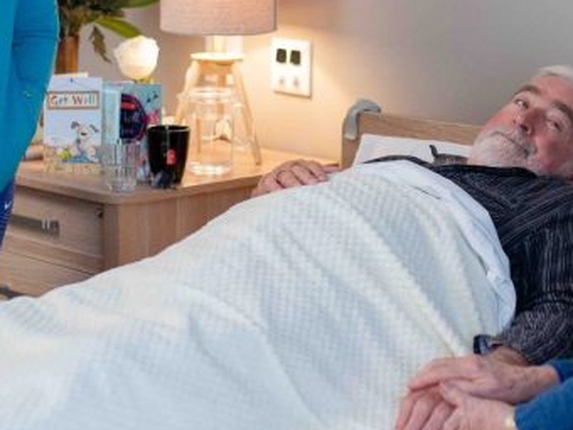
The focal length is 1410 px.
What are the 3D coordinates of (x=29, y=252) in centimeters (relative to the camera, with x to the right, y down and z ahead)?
(-54, 8, 305)

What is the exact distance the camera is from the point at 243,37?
133 inches

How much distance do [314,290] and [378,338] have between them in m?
0.11

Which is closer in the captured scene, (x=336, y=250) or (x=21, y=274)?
(x=336, y=250)

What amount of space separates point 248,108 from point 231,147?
108 millimetres

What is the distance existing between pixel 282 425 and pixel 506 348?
1.27ft

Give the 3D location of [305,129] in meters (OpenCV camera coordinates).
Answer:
(0.05, -0.20, 3.32)

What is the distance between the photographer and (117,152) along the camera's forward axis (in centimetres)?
290

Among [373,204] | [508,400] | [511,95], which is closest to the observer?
[508,400]

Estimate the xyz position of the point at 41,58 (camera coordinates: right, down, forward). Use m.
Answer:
(-0.44, -0.28, 2.61)

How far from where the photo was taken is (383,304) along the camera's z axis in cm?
205

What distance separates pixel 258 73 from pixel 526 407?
5.81 feet

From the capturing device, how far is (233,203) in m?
3.07

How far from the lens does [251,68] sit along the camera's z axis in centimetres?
340

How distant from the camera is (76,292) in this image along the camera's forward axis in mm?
2072

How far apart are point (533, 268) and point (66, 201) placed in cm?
111

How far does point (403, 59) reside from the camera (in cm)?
308

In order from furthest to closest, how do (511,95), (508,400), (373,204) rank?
(511,95) > (373,204) > (508,400)

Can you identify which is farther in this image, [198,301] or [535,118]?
[535,118]

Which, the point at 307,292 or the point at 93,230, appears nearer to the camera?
the point at 307,292

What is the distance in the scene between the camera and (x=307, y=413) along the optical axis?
1852 mm

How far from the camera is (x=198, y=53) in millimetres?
3507

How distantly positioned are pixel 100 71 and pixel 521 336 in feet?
6.69
